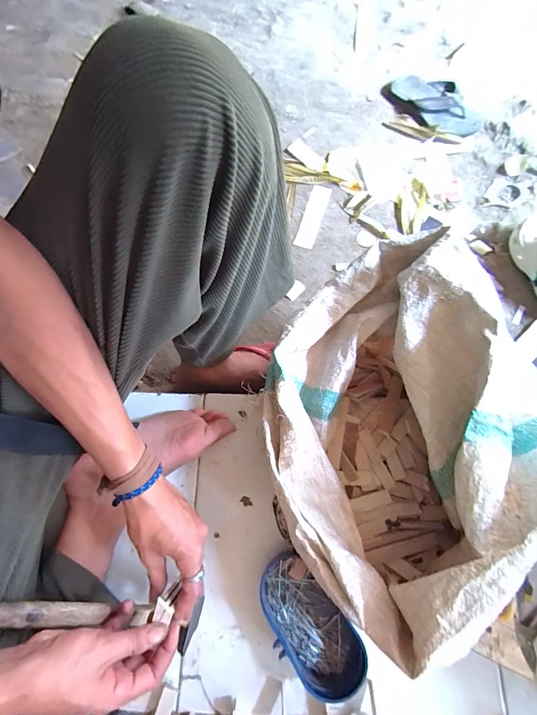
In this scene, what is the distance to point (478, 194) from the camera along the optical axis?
2.759ft

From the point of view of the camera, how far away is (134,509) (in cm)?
34.6

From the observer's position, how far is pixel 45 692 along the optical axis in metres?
0.277

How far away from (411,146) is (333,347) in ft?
2.403

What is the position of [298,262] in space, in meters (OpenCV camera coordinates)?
(0.067, -0.211, 0.764)

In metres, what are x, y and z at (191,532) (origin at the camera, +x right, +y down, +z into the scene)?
(-0.083, 0.189, 0.367)

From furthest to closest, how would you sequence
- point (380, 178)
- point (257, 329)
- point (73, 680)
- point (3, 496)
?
1. point (380, 178)
2. point (257, 329)
3. point (3, 496)
4. point (73, 680)

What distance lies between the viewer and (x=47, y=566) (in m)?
0.400

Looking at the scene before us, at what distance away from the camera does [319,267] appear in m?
0.757

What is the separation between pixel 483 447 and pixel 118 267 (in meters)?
0.366

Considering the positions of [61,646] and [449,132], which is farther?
[449,132]

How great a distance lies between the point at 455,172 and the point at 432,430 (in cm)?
76.3

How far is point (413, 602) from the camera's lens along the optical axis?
0.313 meters

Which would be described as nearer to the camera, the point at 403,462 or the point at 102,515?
the point at 102,515

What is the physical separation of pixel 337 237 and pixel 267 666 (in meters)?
0.782

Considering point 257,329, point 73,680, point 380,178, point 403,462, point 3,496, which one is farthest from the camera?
point 380,178

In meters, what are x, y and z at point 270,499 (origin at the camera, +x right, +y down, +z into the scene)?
(0.002, 0.203, 0.489)

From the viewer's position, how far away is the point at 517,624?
423mm

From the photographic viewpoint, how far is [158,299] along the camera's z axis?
0.277 meters

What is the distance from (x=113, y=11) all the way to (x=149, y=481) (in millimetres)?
1407

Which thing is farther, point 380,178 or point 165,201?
point 380,178

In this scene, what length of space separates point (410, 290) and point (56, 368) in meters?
0.366

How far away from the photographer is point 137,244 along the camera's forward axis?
23.9cm
